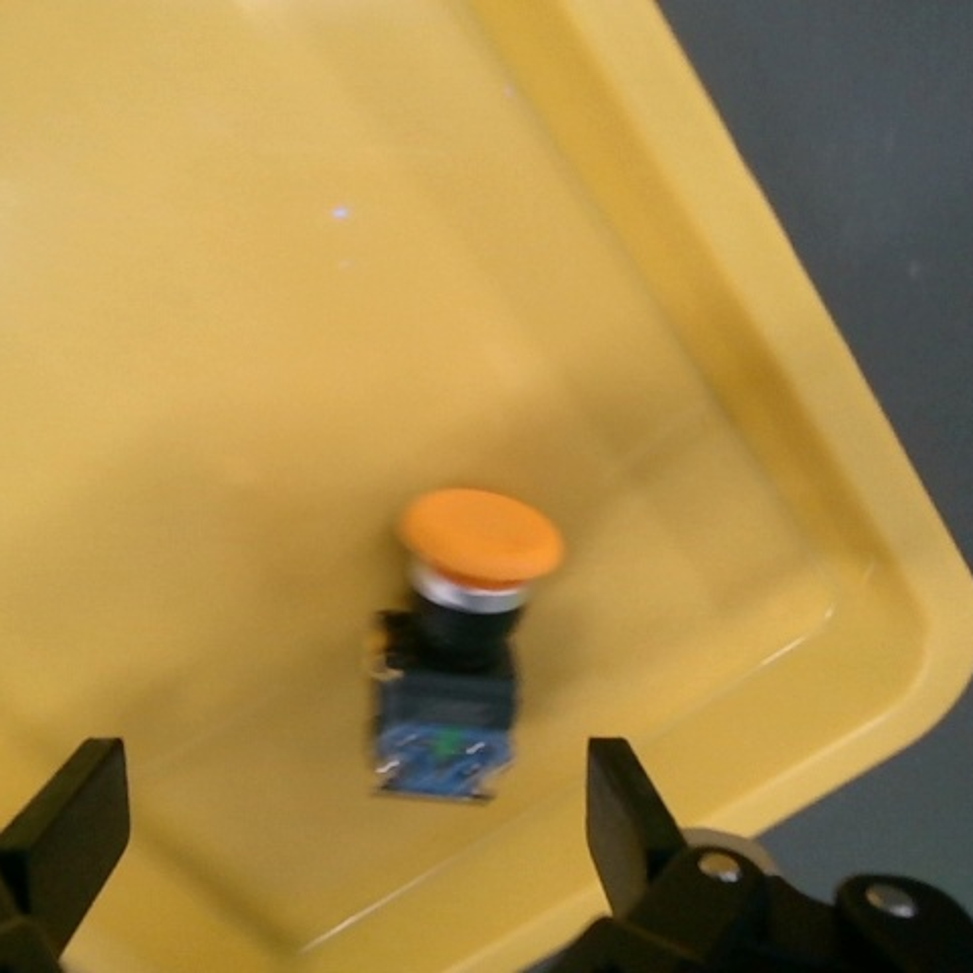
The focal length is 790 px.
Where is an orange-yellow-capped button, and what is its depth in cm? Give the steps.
Pixel: (479, 538)
Edges: (402, 519), (560, 559)
Size in pixels = √((560 − 402)² + (559 − 519)²) = 163 px
Physical size ≈ 3.9 cm
Depth = focal length × physical size / size in pixels = 790 × 3.9 / 163 = 18.9 cm
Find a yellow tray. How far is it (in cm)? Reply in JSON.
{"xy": [272, 272], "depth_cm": 19.0}
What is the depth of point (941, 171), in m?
0.191
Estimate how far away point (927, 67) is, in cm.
18.3
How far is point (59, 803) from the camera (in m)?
0.124
